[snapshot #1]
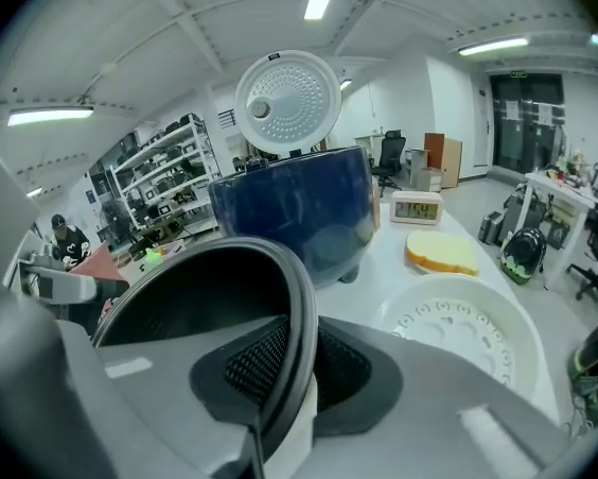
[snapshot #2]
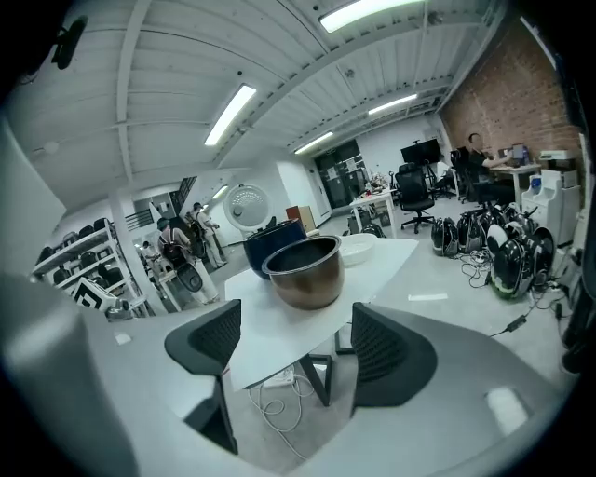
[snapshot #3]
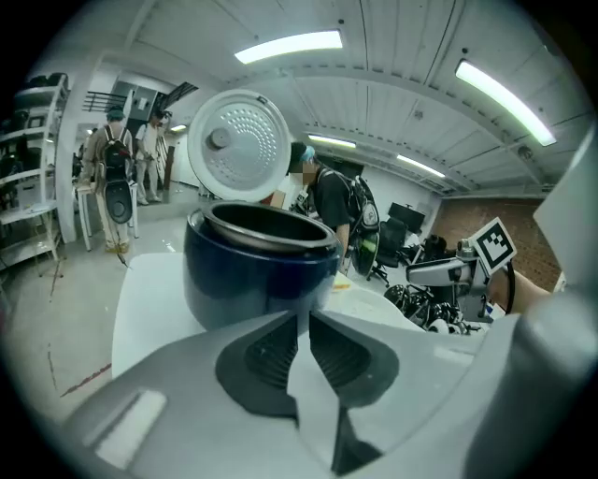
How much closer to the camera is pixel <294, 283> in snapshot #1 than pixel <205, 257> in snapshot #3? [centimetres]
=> 2.8 cm
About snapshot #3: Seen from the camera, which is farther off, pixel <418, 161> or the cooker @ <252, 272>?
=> pixel <418, 161>
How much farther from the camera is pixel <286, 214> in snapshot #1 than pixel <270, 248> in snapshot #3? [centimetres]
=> 2.9 cm
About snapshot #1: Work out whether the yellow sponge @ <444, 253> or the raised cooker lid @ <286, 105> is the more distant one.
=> the raised cooker lid
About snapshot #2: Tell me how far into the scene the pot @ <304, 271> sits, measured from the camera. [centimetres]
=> 31.0 cm
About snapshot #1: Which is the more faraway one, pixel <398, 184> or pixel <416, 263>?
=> pixel <398, 184>
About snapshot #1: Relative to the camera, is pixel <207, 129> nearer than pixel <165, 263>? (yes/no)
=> no
